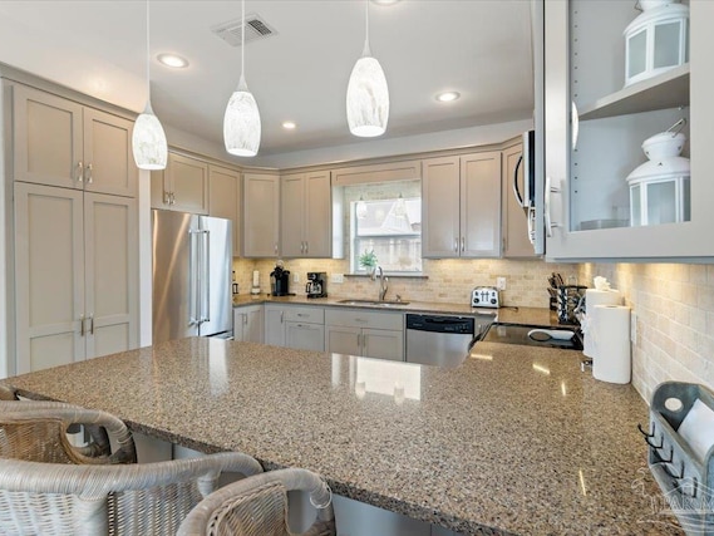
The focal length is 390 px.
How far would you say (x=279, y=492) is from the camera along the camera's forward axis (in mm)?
680

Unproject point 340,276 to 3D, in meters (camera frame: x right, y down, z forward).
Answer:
(-0.20, 0.10, 4.56)

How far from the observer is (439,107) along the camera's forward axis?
3361mm

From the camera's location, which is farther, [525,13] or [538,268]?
[538,268]

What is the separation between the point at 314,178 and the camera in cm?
432

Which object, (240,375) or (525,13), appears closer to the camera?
(240,375)

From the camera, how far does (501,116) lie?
3.57m

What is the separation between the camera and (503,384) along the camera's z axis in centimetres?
137

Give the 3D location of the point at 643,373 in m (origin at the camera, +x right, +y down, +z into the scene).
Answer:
(0.90, 0.33, 1.24)

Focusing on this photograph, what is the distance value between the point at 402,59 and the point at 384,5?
0.57m

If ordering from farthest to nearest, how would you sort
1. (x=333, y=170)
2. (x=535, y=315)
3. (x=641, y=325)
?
(x=333, y=170) > (x=535, y=315) > (x=641, y=325)

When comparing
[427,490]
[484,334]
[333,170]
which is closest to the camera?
[427,490]

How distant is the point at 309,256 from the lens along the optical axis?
435 centimetres

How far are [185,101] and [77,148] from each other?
3.54 feet

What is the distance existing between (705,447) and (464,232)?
304cm

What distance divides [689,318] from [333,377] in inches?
41.2

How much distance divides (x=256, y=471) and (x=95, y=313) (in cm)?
231

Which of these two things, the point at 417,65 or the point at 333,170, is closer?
the point at 417,65

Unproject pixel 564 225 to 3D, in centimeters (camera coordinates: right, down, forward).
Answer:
(49, -10, 92)

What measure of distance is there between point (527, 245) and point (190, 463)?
10.6 ft

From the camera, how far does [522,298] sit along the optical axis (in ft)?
12.1

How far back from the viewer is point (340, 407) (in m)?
1.14

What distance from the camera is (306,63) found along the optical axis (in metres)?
2.61
